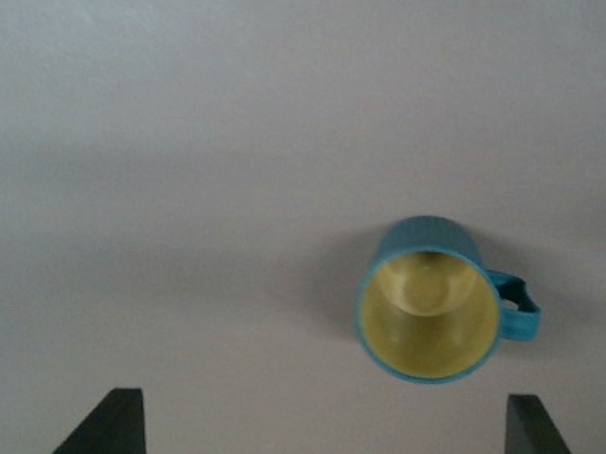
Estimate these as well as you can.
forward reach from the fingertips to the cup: 25.3 centimeters.
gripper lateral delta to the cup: 5.8 centimeters to the right.
